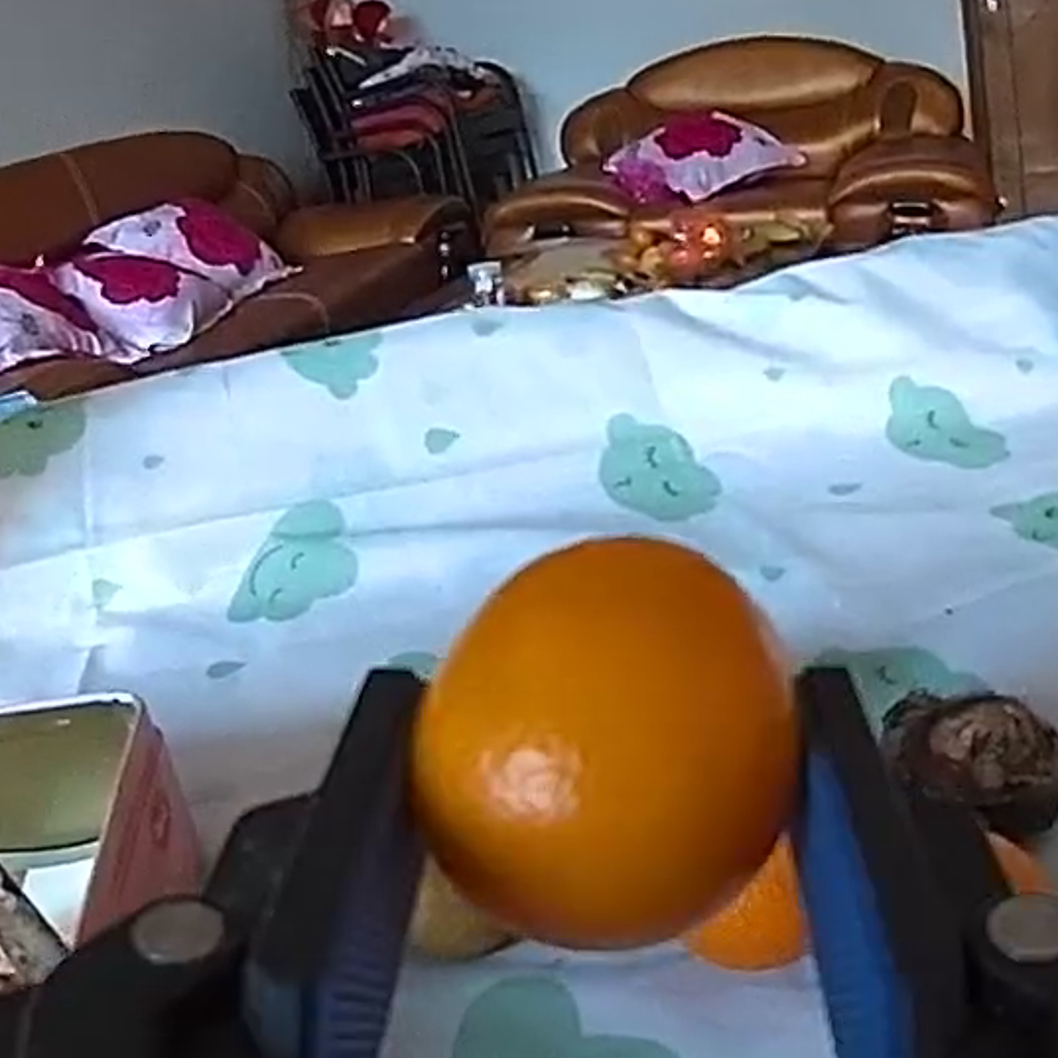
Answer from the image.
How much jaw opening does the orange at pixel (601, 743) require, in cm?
Something like 3.6 cm.

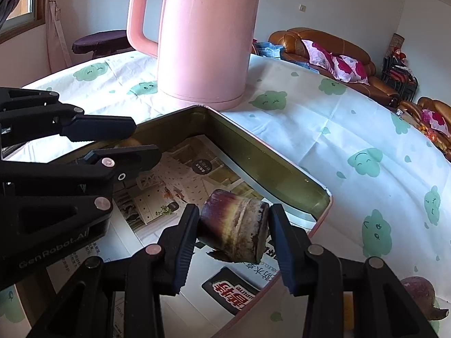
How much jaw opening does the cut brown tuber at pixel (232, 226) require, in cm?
Something like 3.6 cm.

